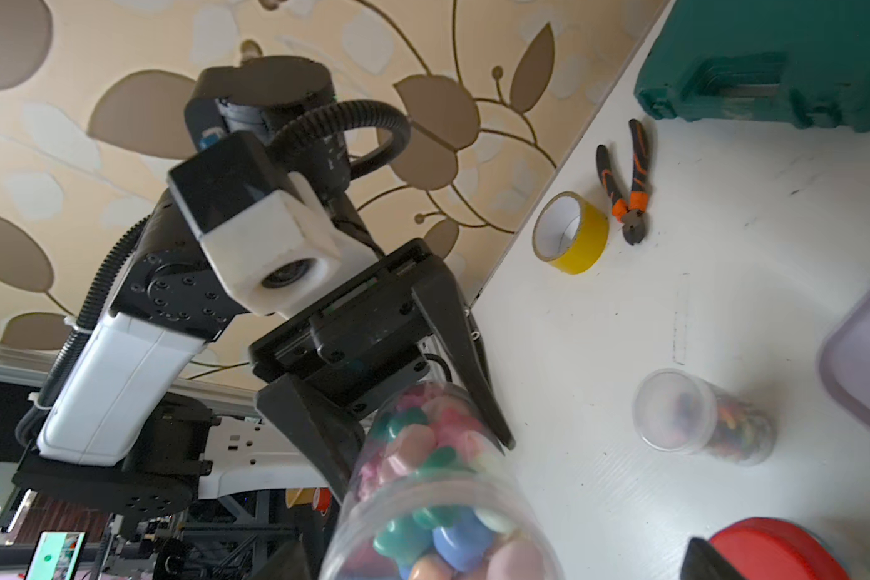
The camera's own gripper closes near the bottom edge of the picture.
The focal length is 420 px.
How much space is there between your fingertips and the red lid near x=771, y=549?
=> approximately 0.201 metres
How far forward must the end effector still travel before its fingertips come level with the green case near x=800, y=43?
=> approximately 0.344 metres
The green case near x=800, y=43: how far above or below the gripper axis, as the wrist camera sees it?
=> up 0.129 metres
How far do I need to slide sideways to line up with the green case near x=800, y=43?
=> right 0.256 metres
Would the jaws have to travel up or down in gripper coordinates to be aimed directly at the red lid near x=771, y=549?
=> down
